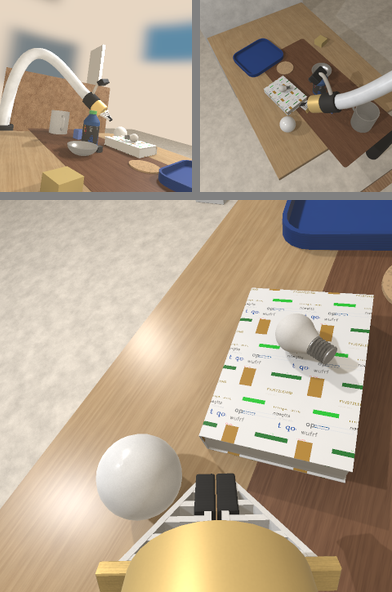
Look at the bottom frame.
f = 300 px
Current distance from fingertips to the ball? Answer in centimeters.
About 7.1 cm.
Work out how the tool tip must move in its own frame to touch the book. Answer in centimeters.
Right 6.6 cm / up 1.2 cm / forward 10.1 cm.
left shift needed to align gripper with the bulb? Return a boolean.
False
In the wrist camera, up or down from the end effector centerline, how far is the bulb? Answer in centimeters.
Up 5.3 cm.
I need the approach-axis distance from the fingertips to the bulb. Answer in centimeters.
About 10.9 cm.
